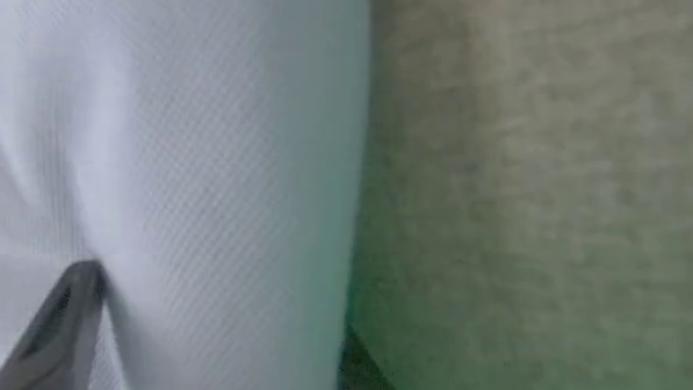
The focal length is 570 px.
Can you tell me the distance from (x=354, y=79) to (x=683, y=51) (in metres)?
0.035

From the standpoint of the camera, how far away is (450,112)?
0.251ft

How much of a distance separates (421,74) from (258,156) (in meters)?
0.023

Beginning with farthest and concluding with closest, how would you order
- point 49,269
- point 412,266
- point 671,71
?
point 49,269, point 412,266, point 671,71

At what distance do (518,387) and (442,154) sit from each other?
0.031 m

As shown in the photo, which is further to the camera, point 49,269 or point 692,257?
point 49,269

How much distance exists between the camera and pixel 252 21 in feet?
0.244

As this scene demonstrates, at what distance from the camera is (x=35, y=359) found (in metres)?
0.072

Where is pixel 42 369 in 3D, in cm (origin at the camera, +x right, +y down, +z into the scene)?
(-4.1, 2.4, 7.1)

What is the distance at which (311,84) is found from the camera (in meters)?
0.077

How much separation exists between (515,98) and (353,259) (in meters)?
0.033

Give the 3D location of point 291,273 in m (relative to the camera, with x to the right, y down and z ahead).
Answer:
(-0.008, 0.011, 0.080)

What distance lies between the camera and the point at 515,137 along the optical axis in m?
0.072

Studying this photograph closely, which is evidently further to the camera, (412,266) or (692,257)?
(412,266)

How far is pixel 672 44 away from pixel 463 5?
21 millimetres

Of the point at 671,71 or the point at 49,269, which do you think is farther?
the point at 49,269

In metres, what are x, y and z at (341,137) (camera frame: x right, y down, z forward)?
(-0.001, -0.008, 0.081)

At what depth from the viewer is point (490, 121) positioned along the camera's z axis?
7.4cm

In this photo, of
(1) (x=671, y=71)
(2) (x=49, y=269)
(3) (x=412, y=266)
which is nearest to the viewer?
(1) (x=671, y=71)

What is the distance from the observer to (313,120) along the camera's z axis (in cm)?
7.8

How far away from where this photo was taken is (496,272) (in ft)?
0.253

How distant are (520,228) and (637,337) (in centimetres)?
1.6

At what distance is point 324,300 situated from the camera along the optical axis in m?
0.082
